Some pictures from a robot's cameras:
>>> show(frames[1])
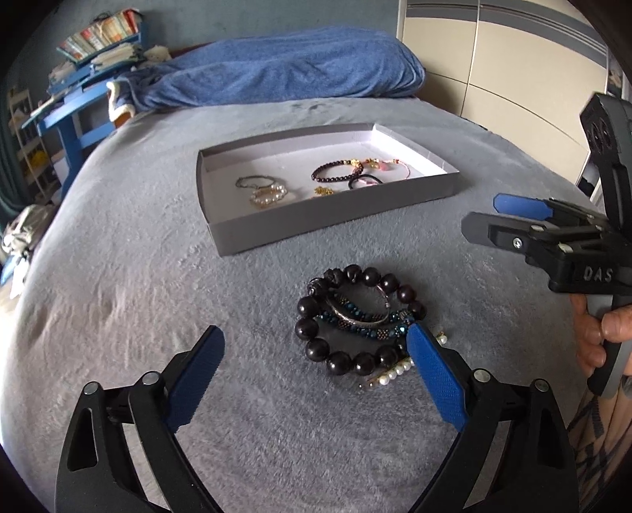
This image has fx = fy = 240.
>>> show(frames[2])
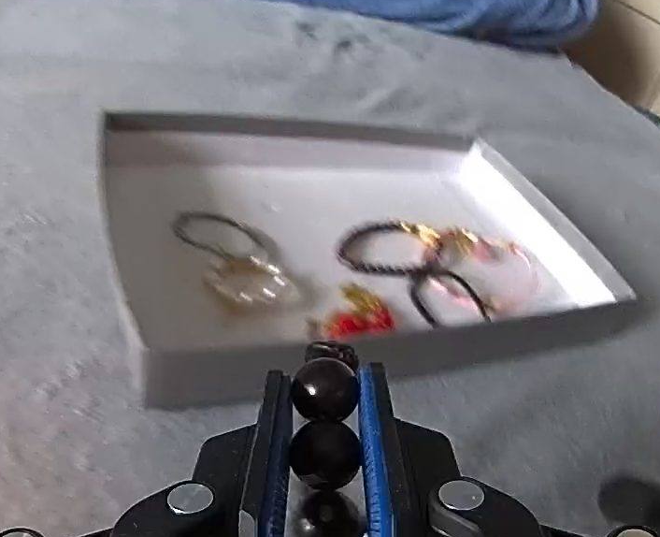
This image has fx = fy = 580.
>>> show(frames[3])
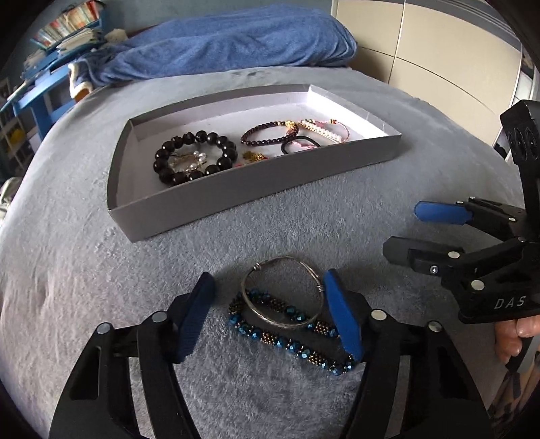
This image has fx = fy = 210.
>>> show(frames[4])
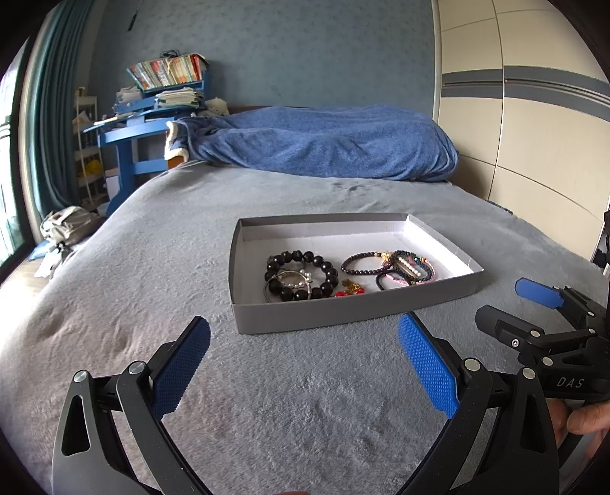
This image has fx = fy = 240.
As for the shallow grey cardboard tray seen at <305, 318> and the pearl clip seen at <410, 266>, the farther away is the pearl clip.
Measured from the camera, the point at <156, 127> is 41.1 in away.
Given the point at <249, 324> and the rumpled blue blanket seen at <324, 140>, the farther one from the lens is the rumpled blue blanket seen at <324, 140>.
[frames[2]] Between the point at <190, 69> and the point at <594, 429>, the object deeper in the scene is the point at <190, 69>.
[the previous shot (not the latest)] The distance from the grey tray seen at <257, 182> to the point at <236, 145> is 3.6 in.
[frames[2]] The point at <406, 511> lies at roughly 3.0 in from the camera.
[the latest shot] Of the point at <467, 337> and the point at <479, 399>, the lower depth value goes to the point at <479, 399>.
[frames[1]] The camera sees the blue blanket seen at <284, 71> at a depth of 29.1 in.
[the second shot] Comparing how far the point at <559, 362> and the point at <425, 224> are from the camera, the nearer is the point at <559, 362>.
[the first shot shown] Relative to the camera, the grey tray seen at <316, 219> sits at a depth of 8.1 in.
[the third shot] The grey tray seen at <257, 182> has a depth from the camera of 5.7 in.
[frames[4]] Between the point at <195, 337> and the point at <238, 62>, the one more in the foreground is the point at <195, 337>.
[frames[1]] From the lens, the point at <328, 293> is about 6.5 in away.
